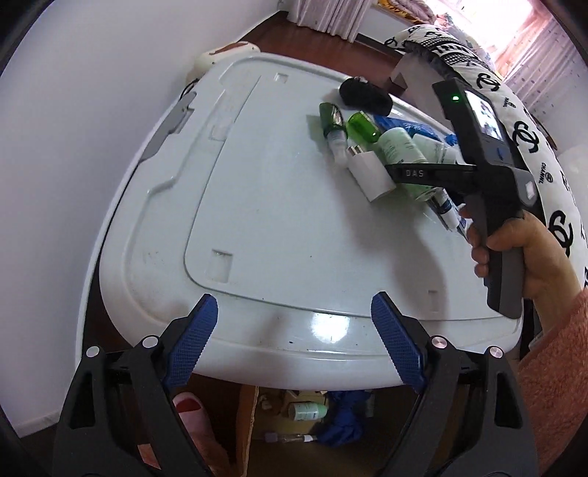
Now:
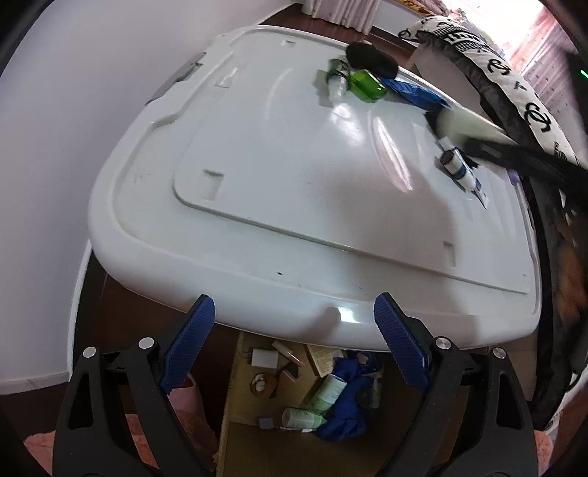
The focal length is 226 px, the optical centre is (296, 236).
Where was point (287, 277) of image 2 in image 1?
[297, 345]
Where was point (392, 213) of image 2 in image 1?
[385, 274]
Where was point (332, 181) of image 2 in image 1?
[333, 251]
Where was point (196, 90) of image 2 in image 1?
[190, 145]
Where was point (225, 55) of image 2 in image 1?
[216, 94]
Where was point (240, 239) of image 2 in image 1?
[257, 317]
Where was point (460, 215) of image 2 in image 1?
[445, 260]
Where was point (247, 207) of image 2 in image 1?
[259, 287]
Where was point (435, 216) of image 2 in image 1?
[423, 267]
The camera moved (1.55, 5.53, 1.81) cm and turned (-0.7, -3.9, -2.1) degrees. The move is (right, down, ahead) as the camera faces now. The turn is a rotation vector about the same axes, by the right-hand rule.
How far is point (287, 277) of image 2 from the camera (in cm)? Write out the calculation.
Same point in image 1: (297, 345)
Lens distortion: too large to triangulate
Depth ≈ 14.1 cm
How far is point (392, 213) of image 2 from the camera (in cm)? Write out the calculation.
Same point in image 1: (385, 274)
Lens distortion: too large to triangulate
Depth ≈ 17.4 cm
